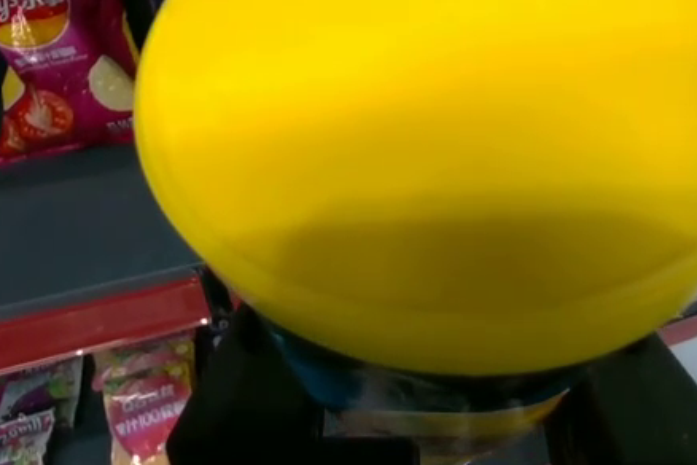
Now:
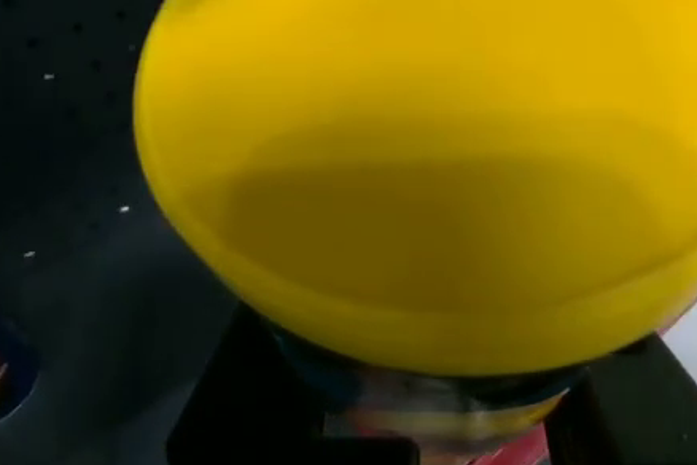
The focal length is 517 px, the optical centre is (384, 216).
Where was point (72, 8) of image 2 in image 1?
out of view
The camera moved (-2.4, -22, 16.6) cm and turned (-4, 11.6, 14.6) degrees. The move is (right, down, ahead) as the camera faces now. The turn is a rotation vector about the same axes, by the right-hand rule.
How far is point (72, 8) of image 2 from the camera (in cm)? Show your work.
In image 1: out of view, so can't triangulate
Estimated depth ≈ 31.1 cm
